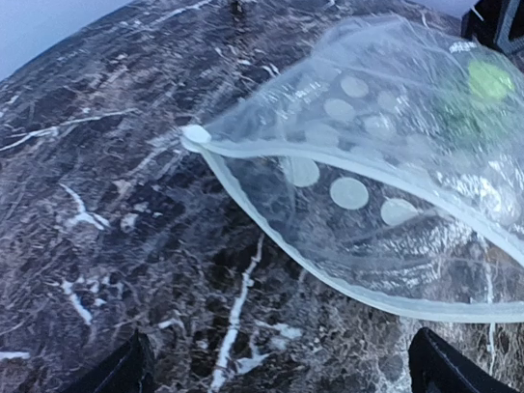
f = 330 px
In the photo, the bag @ 400,234 is found to the right of the gripper.
The bag @ 400,234 appears at a camera distance of 223 millimetres.
